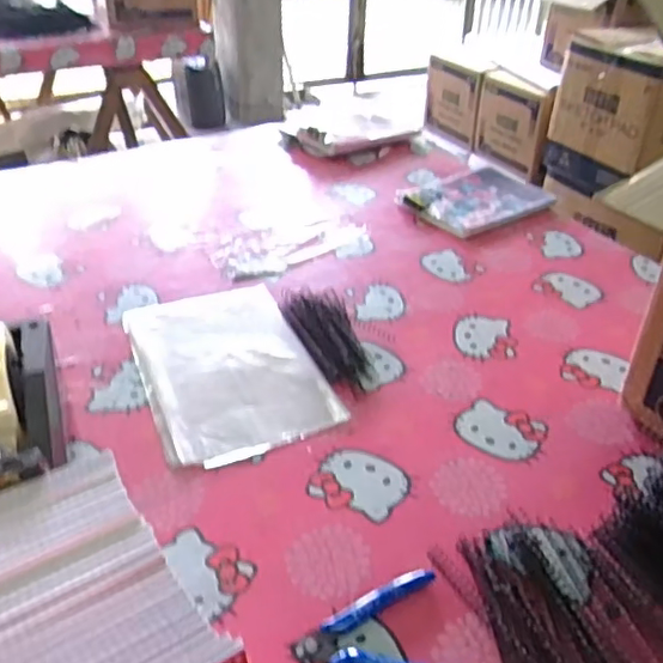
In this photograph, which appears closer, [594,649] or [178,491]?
[594,649]

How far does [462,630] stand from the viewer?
0.508m

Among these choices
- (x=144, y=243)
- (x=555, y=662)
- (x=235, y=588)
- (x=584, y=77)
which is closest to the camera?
(x=555, y=662)

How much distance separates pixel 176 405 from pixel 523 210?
629mm

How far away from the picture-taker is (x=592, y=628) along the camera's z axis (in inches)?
19.73

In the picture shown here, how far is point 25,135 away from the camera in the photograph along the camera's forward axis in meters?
2.599

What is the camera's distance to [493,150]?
2312mm

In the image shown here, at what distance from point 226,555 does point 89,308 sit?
395 millimetres

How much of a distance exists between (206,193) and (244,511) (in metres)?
0.642

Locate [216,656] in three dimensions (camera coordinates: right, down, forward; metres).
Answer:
(-0.068, 0.191, 0.411)

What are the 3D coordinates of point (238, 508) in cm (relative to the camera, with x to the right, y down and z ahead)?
(-7.9, 15.0, 58.8)

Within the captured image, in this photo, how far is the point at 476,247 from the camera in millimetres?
966

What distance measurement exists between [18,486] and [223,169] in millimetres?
771

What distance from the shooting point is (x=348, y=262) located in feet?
3.021

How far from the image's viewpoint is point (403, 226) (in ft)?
3.293

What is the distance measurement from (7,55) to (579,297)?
1.611 meters

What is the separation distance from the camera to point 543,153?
81.21 inches

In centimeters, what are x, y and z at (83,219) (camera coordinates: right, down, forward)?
(-37.3, -16.8, 100.4)

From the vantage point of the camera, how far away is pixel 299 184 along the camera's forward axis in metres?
1.118

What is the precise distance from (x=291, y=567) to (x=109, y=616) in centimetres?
15.9

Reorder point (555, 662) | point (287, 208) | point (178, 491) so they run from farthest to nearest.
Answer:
point (287, 208) > point (178, 491) > point (555, 662)

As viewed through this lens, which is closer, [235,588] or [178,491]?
[235,588]

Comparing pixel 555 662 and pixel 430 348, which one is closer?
pixel 555 662
